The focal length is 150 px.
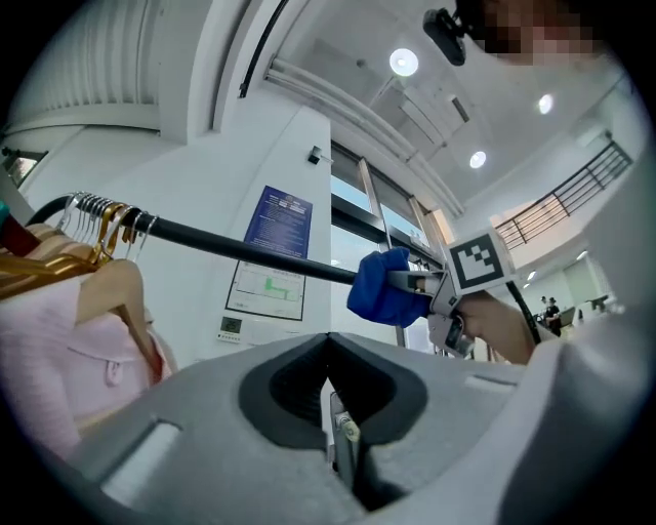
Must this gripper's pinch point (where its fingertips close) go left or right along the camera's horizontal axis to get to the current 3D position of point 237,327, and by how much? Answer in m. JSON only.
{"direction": "left", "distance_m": 0.321}

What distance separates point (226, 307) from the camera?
0.473m

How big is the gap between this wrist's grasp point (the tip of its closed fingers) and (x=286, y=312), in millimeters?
521

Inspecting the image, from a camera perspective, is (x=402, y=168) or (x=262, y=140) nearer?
(x=262, y=140)

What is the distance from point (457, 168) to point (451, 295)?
5.636 metres

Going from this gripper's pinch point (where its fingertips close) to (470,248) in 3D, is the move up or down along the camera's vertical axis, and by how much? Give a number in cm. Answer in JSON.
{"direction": "up", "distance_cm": 6.7}

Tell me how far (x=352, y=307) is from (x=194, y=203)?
77.7 cm

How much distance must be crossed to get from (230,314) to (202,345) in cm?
14.1

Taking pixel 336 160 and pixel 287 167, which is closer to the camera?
pixel 287 167

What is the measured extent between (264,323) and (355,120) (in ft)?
11.000

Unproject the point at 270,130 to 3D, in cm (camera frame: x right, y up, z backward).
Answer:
(-49.6, 111.4, -104.8)

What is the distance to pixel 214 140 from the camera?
72.5 cm

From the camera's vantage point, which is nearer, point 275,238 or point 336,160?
point 275,238

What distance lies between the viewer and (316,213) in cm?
89.4

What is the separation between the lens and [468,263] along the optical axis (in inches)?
5.54

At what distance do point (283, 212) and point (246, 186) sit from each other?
25.3 cm

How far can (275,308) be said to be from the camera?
563 millimetres

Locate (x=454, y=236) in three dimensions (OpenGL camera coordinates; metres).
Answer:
(3.280, 0.632, -3.336)

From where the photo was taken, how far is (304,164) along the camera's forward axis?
3.480 ft

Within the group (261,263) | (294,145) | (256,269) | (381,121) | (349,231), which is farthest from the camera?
(381,121)

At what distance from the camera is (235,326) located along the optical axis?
462 mm

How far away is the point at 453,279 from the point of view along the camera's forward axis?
0.503 feet

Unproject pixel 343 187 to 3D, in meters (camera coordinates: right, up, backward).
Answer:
(0.228, 1.063, -2.101)

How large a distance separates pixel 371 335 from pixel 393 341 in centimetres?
27.6

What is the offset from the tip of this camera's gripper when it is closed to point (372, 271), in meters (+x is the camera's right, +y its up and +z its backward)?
(0.067, 0.036, -0.144)

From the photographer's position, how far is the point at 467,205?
3.873 m

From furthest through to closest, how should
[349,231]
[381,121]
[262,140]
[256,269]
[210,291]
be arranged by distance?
[381,121] > [349,231] > [262,140] > [256,269] > [210,291]
